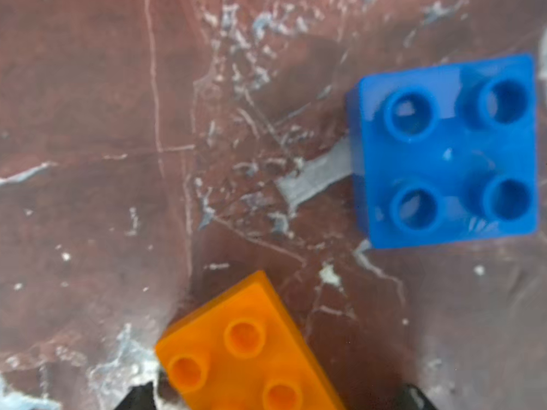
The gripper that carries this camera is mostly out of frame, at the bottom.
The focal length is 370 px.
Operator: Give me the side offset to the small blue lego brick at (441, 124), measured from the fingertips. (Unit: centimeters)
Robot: 3.5 centimeters to the right
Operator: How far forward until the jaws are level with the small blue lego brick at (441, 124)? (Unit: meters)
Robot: about 0.013 meters
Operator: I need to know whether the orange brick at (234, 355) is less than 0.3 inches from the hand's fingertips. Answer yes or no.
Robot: no
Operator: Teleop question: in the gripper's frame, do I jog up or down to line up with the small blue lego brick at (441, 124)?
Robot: up
